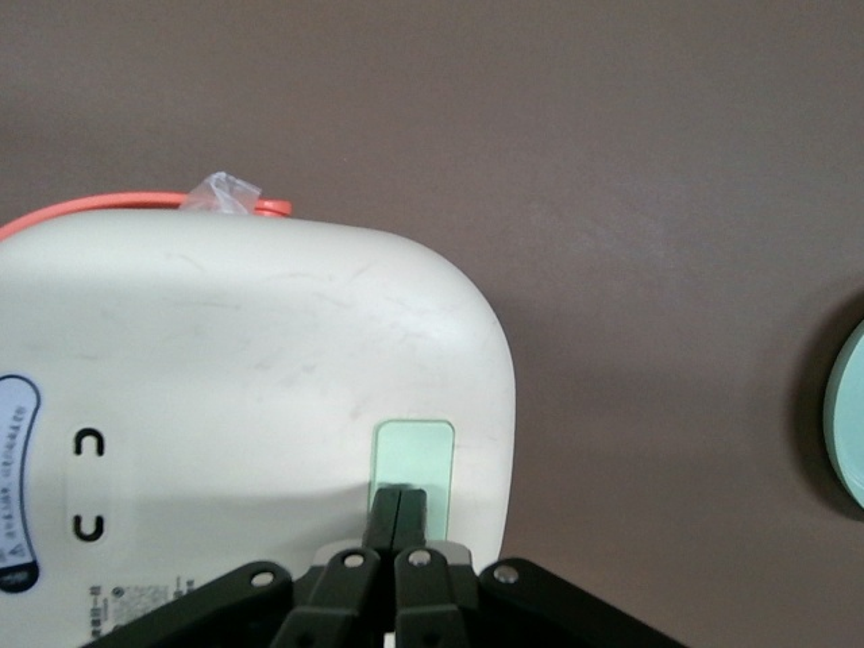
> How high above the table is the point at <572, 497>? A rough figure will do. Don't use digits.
zero millimetres
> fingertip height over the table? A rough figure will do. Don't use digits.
one hundred ninety-five millimetres
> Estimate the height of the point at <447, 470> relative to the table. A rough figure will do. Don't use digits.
one hundred eighty-five millimetres
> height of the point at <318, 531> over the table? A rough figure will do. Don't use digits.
one hundred eighty-seven millimetres
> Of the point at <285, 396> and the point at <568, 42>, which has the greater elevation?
the point at <285, 396>
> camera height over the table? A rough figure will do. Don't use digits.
three hundred forty-four millimetres
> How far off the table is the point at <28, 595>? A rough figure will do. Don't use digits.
one hundred eighty-seven millimetres
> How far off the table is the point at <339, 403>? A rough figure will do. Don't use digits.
one hundred eighty-seven millimetres
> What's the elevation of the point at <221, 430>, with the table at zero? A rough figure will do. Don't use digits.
one hundred eighty-seven millimetres
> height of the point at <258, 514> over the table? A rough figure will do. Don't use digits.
one hundred eighty-eight millimetres
